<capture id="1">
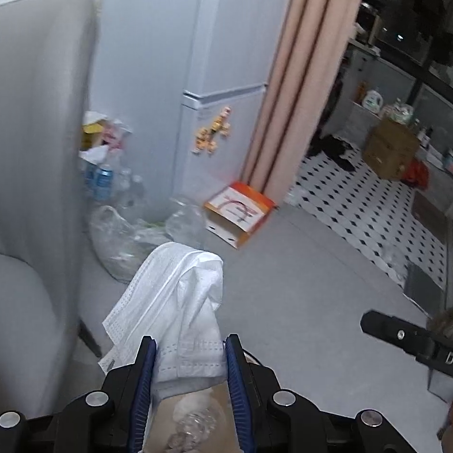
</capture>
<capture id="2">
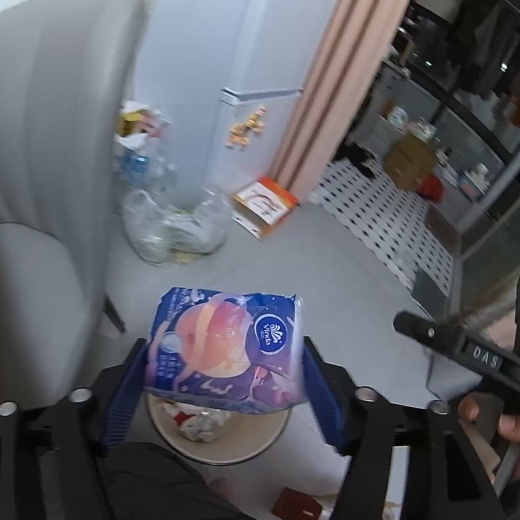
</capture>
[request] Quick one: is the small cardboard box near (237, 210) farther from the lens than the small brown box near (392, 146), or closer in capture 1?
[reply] closer
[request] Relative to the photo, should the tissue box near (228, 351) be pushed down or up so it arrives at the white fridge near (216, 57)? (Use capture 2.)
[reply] up
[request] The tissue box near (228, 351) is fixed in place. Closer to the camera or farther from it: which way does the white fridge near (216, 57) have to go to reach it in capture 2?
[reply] closer
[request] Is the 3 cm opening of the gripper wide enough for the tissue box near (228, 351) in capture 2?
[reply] nope
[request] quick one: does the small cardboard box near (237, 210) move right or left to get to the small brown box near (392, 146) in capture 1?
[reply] right
